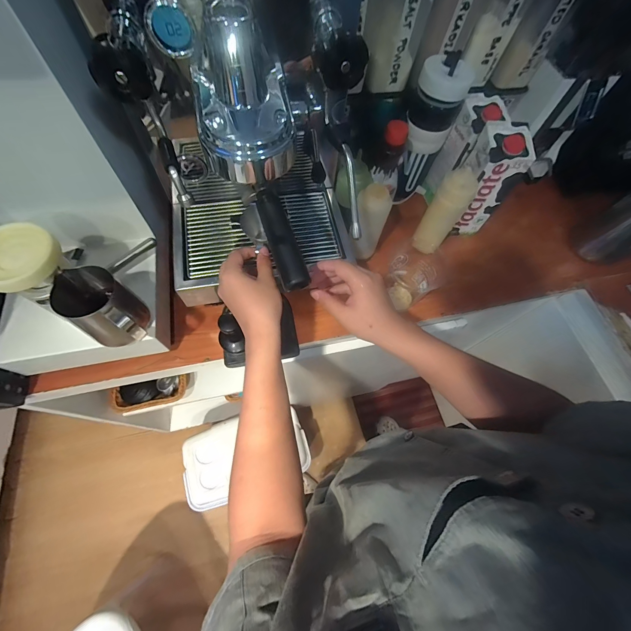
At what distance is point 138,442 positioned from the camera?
1.28m

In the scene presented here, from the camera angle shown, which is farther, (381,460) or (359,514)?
(381,460)

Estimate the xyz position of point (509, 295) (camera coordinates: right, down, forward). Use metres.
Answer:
(0.392, -0.041, 0.604)

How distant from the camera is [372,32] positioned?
473 mm

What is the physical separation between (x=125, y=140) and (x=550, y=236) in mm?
823

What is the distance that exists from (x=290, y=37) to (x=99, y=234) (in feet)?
1.30

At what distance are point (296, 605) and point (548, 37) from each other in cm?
84.7

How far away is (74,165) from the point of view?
1.241ft

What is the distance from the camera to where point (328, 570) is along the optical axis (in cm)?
26.0

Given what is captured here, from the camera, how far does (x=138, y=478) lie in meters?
1.23

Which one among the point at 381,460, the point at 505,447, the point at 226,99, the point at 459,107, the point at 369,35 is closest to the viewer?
the point at 505,447

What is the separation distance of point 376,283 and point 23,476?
158.8 centimetres

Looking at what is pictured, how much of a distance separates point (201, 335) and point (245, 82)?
1.220 feet

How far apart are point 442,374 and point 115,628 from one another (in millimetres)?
964

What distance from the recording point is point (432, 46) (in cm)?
49.9

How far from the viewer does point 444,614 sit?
0.16 metres

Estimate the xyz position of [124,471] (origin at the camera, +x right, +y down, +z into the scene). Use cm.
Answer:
(-78.5, 64.0, 123.1)

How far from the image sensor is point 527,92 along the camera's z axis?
587 mm

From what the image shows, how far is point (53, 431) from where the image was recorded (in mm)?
1211

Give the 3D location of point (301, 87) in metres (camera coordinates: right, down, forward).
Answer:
(-0.018, -0.305, 0.399)

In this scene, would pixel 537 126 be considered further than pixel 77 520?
No

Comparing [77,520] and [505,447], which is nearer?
[505,447]

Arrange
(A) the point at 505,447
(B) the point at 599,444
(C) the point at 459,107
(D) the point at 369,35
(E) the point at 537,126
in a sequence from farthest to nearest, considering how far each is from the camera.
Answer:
1. (E) the point at 537,126
2. (C) the point at 459,107
3. (D) the point at 369,35
4. (A) the point at 505,447
5. (B) the point at 599,444
